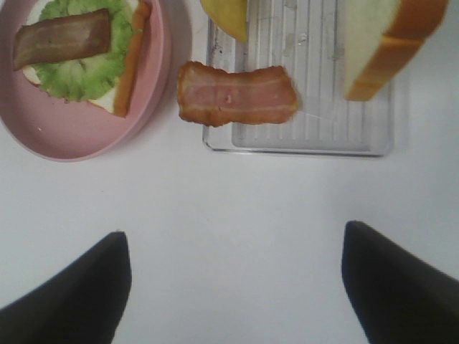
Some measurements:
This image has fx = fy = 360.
What forward advance puts the fingertips level with the glossy pink plastic plate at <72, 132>? Use centimeters. -> 25.3 cm
how much sideways and how much vertical for the gripper to target the smooth bacon strip at <216, 97>
Use centimeters. -> 0.7 cm to the left; 1.7 cm up
Align with the ribbed tray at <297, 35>: left or right? -> right
What lateral correction lines the TCP up with the glossy pink plastic plate? Use centimeters. -> 15.3 cm to the left
Teleop check — nudging the hand 43 cm forward, would it still be short of the smooth bacon strip at <216, 97>? -> no
